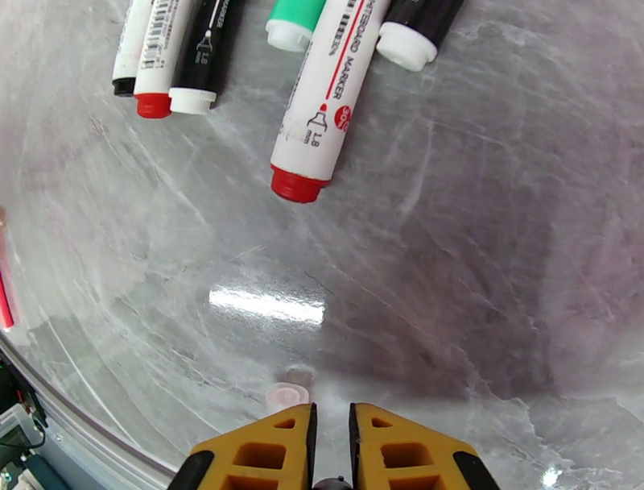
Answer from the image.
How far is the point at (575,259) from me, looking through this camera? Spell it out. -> Eight centimetres.
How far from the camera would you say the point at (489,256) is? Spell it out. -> Nine centimetres.
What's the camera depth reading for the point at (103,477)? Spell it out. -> Twenty-three centimetres.
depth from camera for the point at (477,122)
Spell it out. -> Eight centimetres.
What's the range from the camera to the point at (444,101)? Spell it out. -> Eight centimetres.
